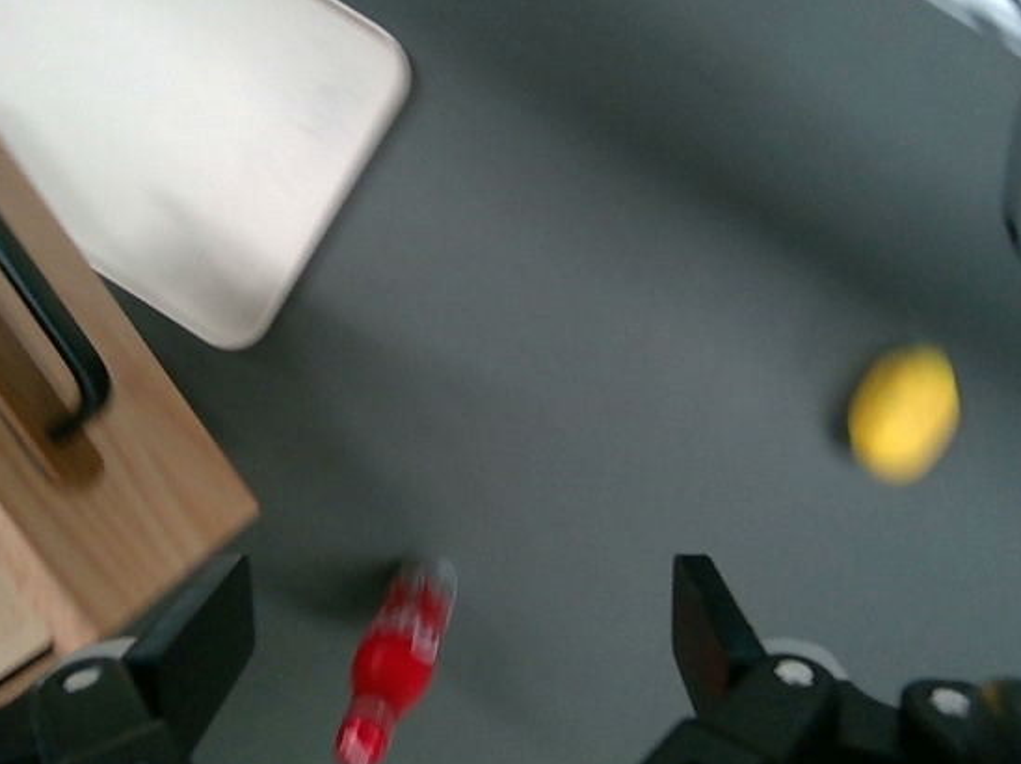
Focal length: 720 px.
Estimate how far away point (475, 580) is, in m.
0.57
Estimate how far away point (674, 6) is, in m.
0.51
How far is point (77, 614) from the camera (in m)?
0.25
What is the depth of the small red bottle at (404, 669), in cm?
47.7
